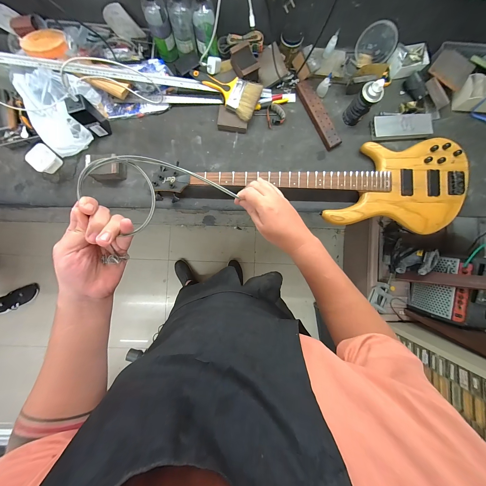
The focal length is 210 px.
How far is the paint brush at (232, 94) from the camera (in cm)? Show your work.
Edge pixels: (192, 75), (260, 95)
True size across the view ≈ 23.4 cm
Size in the image = √((260 − 192)² + (95 − 75)²) = 71 px
Depth = focal length × true size / size in the image = 210 × 23.4 / 71 = 69.2 cm
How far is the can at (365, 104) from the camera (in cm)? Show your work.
Edge pixels: (343, 121), (385, 79)
True size across the view ≈ 18.7 cm
Size in the image = √((385 − 343)² + (121 − 79)²) = 59 px
Depth = focal length × true size / size in the image = 210 × 18.7 / 59 = 66.6 cm
